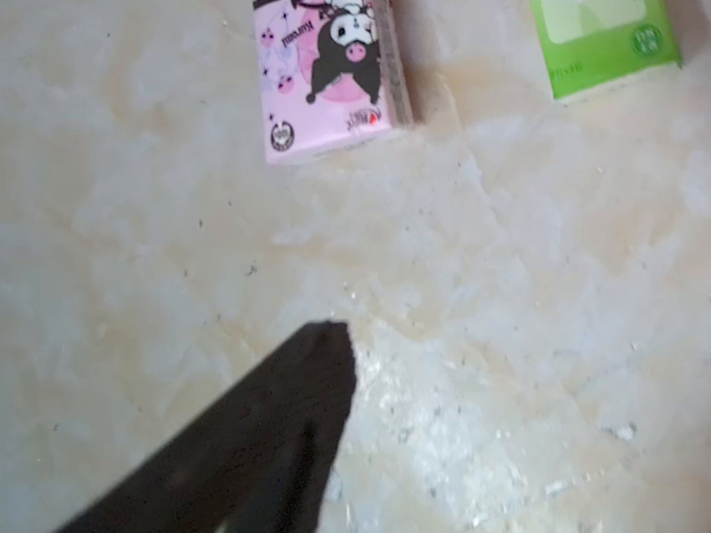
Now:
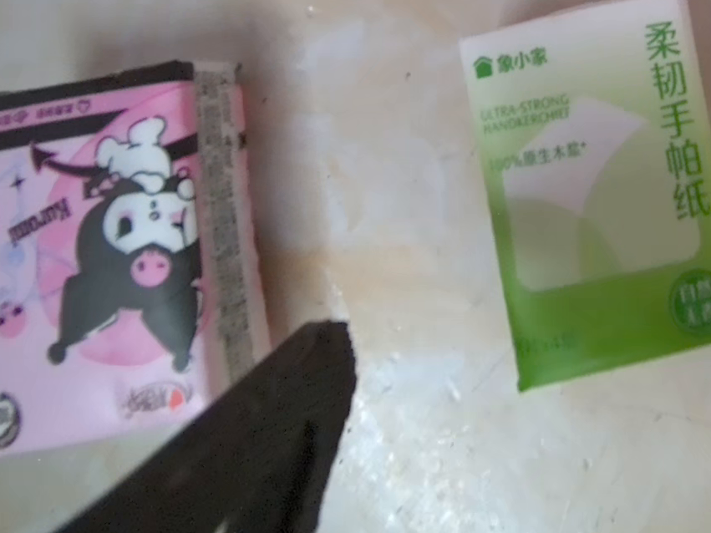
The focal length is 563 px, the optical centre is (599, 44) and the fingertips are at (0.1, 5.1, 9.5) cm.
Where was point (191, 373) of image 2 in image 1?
[379, 105]
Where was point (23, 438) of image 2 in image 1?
[296, 143]
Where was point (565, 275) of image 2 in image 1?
[574, 33]
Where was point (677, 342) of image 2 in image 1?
[638, 63]
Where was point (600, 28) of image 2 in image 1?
out of view
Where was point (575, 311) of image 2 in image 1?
[581, 50]
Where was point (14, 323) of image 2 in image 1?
[287, 86]
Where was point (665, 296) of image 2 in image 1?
[628, 38]
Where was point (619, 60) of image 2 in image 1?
out of view
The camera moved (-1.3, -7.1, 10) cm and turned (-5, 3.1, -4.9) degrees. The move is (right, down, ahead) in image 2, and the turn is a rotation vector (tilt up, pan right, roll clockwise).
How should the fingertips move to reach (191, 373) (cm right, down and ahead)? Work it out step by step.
Same point in image 1: (379, 105)
Lens distortion: small
Corrected for the turn = (379, 105) rotated by (5, -3.1, 4.9) degrees = (342, 36)
Parallax in y = 36 - 373 = -337 px
Pixels from centre = 36 - 44 = -8 px
Depth = (focal length · move down - pixels from centre · move ahead) / parallax = (563 · (-7.1) - (-8) · 10) / (-337) = (-3997.3 - (-80)) / (-337) = -3917.3 / (-337) = 11.6 cm
Right of the camera ≈ -8.4 cm
Down from the camera ≈ 6.3 cm
Offset = (right, down, depth) - fingertips = (-8.4, 6.3, 11.6) - (0.1, 5.1, 9.5) = (-8.5, 1.2, 2.1) cm
Between the fingers? no
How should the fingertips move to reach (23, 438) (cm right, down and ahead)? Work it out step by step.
Same point in image 1: (296, 143)
Lens distortion: small
Corrected for the turn = (296, 143) rotated by (5, -3.1, 4.9) degrees = (253, 67)
Parallax in y = 67 - 438 = -371 px
Pixels from centre = 67 - 44 = 23 px
Depth = (focal length · move down - pixels from centre · move ahead) / parallax = (563 · (-7.1) - 23 · 10) / (-371) = (-3997.3 - 230) / (-371) = -4227.3 / (-371) = 11.4 cm
Right of the camera ≈ -11.7 cm
Down from the camera ≈ 7.5 cm
Offset = (right, down, depth) - fingertips = (-11.7, 7.5, 11.4) - (0.1, 5.1, 9.5) = (-11.8, 2.4, 1.9) cm
Between the fingers? no
